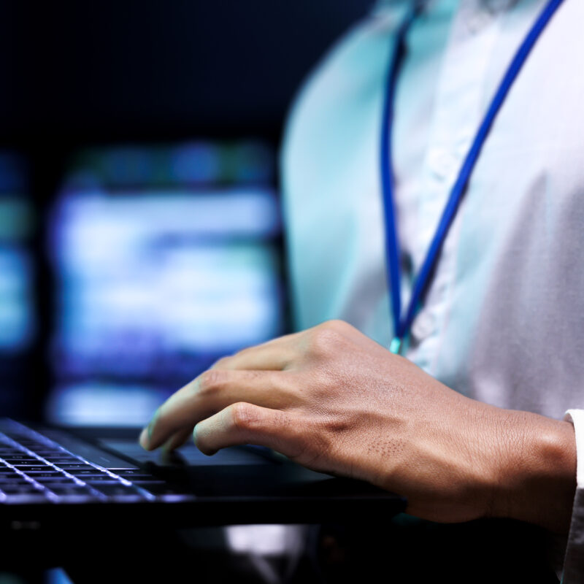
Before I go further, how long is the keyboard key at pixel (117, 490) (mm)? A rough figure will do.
17 millimetres
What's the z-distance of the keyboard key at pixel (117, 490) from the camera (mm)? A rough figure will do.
350 millimetres
